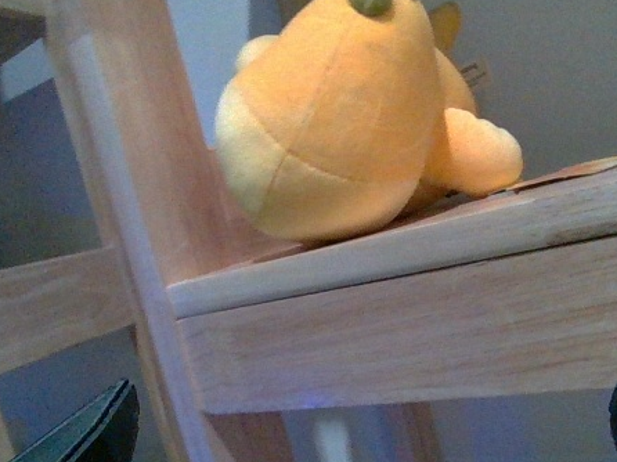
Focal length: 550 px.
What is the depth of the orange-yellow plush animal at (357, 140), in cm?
24.0
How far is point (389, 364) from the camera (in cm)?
22.6
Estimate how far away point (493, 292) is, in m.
0.199
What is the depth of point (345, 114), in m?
0.221
